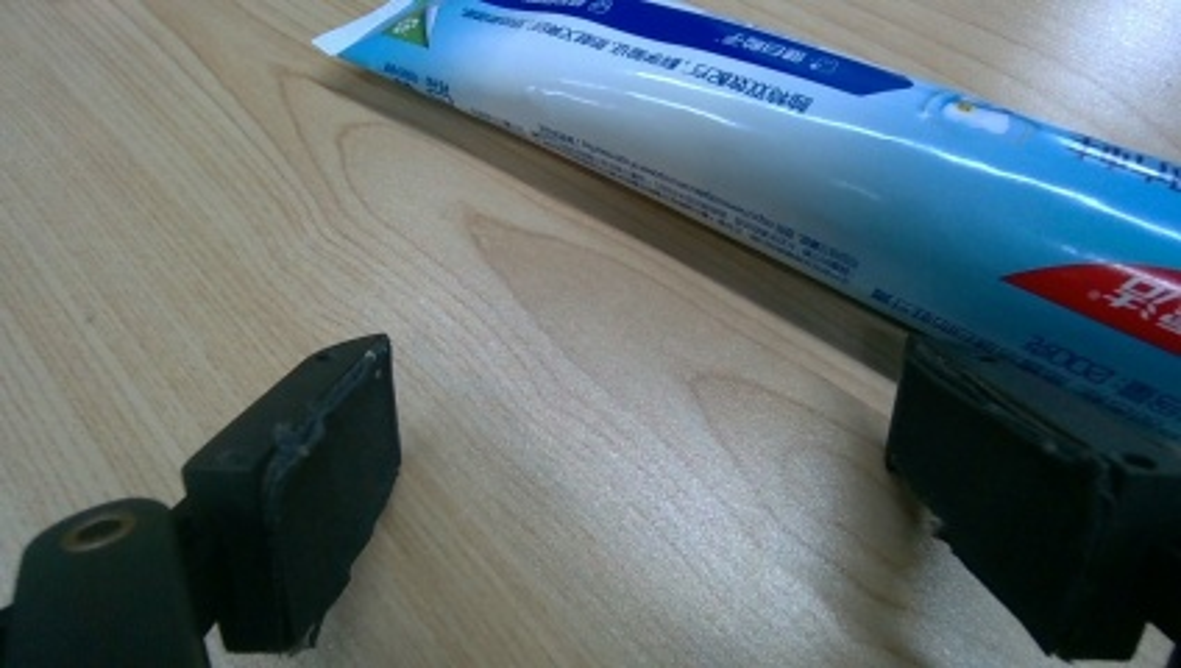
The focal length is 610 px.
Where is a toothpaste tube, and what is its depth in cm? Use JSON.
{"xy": [979, 218], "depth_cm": 8.9}
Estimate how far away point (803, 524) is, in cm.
9.7
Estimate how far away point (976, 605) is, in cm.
9.1
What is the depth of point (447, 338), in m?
0.114
